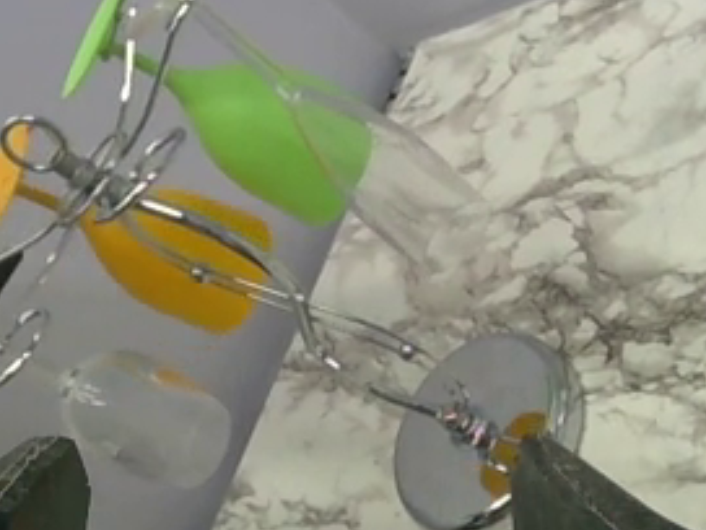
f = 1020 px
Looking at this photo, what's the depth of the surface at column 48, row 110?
84.9 centimetres or so.
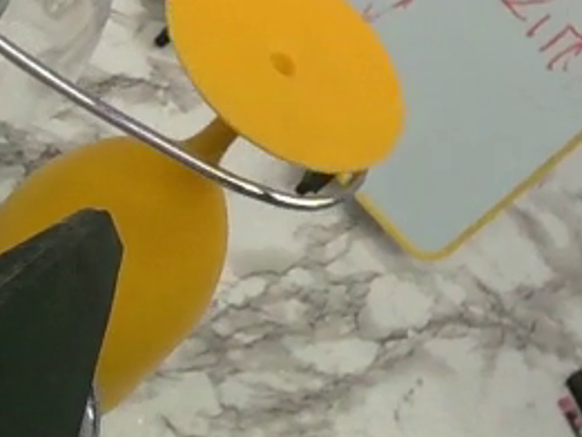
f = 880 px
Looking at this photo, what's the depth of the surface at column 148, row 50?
63.1 centimetres or so.
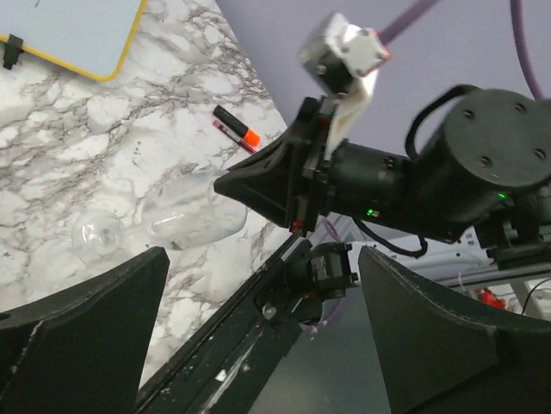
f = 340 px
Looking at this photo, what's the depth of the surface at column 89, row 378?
8.7 centimetres or so.
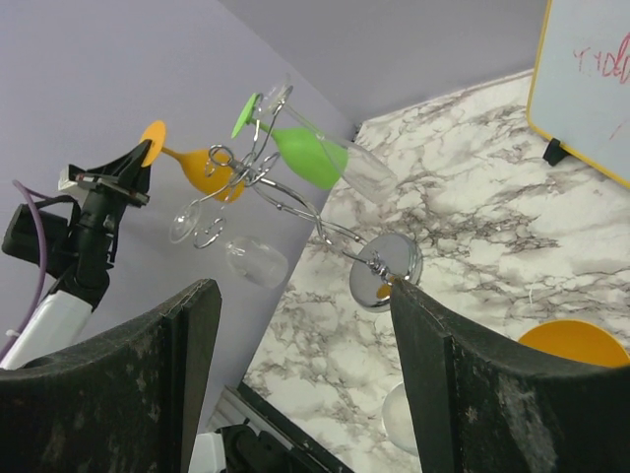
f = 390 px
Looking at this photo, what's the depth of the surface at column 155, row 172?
76.4 centimetres or so.
